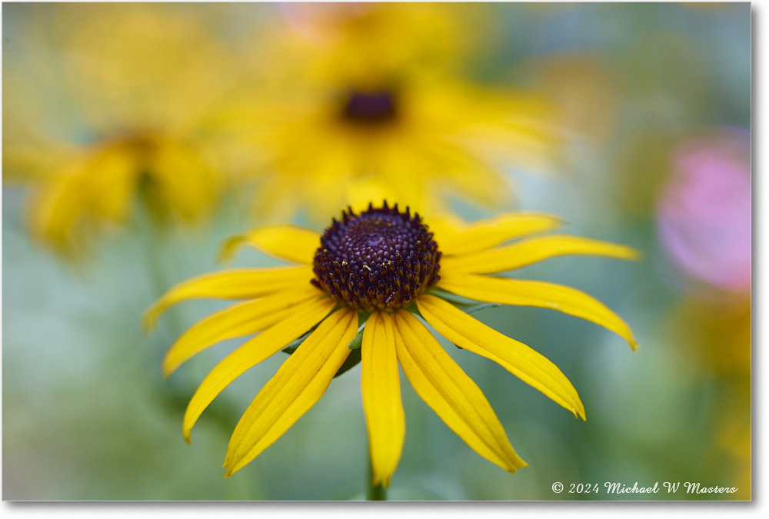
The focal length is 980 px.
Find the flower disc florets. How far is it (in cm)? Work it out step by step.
Position in the image: (377, 259)
Endpoints: (315, 267), (438, 251)
Size in pixels = sqrt((438 - 315)**2 + (267 - 251)**2) = 124 px
Actual size ~ 1.8 cm
Distance = focal length * actual size / size in pixels = 980 * 1.8 / 124 = 14.2 cm
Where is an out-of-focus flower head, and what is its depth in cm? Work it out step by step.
Position in the image: (709, 210)
Endpoints: (709, 134), (710, 285)
Size in pixels = sqrt((710 - 709)**2 + (285 - 134)**2) = 151 px
Actual size ~ 2.9 cm
Distance = focal length * actual size / size in pixels = 980 * 2.9 / 151 = 18.8 cm
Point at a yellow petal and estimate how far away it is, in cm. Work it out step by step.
Position in the image: (536, 298)
Endpoints: (441, 275), (631, 331)
Size in pixels = sqrt((631 - 441)**2 + (331 - 275)**2) = 198 px
Actual size ~ 2.8 cm
Distance = focal length * actual size / size in pixels = 980 * 2.8 / 198 = 13.9 cm
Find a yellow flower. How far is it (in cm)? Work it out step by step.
Position in the image: (383, 322)
Endpoints: (168, 353), (637, 253)
Size in pixels = sqrt((637 - 168)**2 + (353 - 253)**2) = 480 px
Actual size ~ 6.7 cm
Distance = focal length * actual size / size in pixels = 980 * 6.7 / 480 = 13.7 cm
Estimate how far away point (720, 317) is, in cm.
18.2
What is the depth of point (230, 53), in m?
0.213
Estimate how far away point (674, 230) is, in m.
0.201
